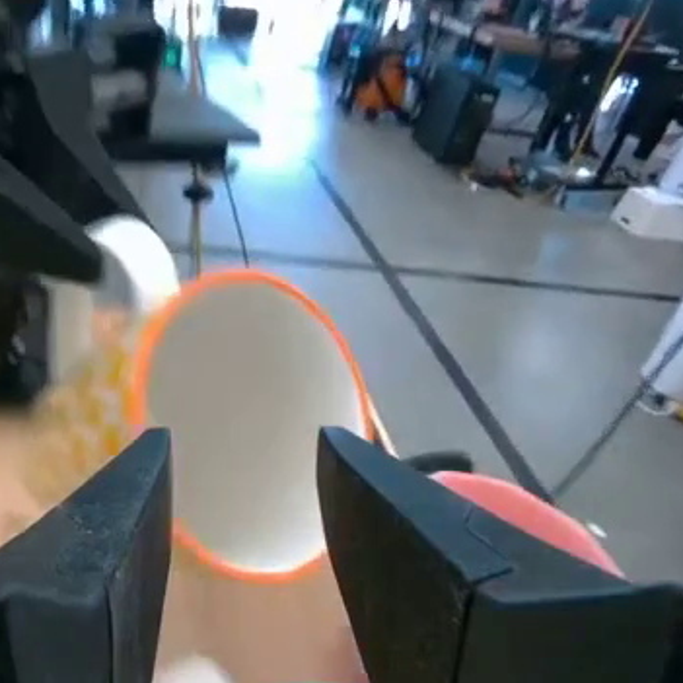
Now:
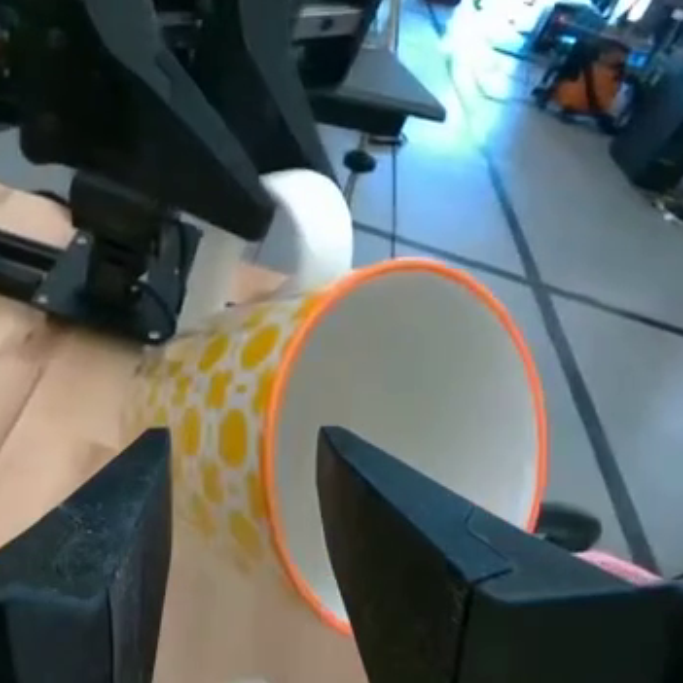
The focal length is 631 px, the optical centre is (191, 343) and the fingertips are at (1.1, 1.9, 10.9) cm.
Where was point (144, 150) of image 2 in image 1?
out of view
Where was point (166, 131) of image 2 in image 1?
out of view
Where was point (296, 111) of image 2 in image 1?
[101, 169]
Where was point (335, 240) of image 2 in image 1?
[156, 269]
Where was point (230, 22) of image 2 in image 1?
[34, 110]
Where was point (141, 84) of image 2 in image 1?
out of view
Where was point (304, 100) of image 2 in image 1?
[107, 159]
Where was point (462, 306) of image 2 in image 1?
[271, 303]
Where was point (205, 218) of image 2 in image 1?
[57, 276]
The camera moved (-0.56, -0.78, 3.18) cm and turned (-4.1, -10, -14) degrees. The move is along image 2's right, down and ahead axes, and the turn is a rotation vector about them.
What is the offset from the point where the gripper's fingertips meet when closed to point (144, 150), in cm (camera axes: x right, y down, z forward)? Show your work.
Same point in image 1: out of view, so can't triangulate
Depth by eye ≈ 16.5 cm
Right of the camera = (x - centre x) × depth / focal length = (144 - 191) × 16.5 / 631 = -1.2 cm
Down from the camera = (y - centre y) × depth / focal length = (150 - 343) × 16.5 / 631 = -5.0 cm
Offset = (right, down, depth) - fingertips = (-1.2, -5.0, 16.5) - (1.1, 1.9, 10.9) = (-2.3, -6.9, 5.6) cm
Would the fingertips close on that exact spot? no
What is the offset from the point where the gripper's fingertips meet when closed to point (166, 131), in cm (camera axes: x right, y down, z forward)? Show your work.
Same point in image 1: out of view, so can't triangulate
Depth by eye ≈ 15.7 cm
Right of the camera = (x - centre x) × depth / focal length = (166 - 191) × 15.7 / 631 = -0.6 cm
Down from the camera = (y - centre y) × depth / focal length = (131 - 343) × 15.7 / 631 = -5.3 cm
Offset = (right, down, depth) - fingertips = (-0.6, -5.3, 15.7) - (1.1, 1.9, 10.9) = (-1.7, -7.2, 4.8) cm
Would the fingertips close on that exact spot? no
